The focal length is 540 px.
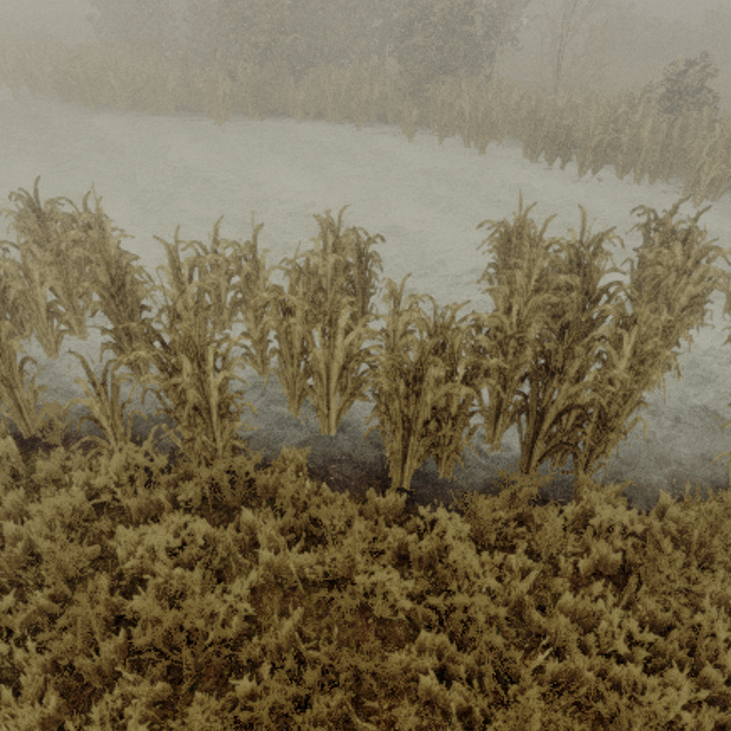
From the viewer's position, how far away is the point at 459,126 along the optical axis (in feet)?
65.0

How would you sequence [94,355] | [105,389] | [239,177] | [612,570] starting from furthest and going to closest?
[239,177], [94,355], [105,389], [612,570]

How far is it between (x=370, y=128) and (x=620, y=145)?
30.5 ft

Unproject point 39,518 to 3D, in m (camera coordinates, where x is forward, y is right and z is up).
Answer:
(4.82, -2.97, -1.41)

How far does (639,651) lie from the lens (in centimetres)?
402

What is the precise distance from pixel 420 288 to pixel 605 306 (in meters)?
4.63

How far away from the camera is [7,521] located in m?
4.86

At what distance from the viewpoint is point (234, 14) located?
21794 mm

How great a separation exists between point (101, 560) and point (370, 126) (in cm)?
1991

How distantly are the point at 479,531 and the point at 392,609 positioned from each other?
1.14 meters

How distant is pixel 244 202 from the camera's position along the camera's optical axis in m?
14.2

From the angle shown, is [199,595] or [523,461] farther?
[523,461]

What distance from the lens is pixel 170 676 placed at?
4.02 metres

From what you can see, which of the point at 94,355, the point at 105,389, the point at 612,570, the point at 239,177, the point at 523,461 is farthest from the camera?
the point at 239,177

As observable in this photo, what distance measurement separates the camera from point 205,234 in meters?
12.3

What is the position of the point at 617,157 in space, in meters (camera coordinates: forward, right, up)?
(15.86, 7.18, 5.83)

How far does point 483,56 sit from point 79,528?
76.2ft

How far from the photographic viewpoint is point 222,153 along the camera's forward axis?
18.0 m

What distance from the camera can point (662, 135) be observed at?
642 inches

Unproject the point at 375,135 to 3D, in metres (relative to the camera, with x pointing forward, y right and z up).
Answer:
(20.39, 0.38, 8.23)

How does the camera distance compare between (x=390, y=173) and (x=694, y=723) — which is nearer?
(x=694, y=723)

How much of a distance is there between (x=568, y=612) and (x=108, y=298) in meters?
6.16

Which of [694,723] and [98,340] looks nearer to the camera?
[694,723]
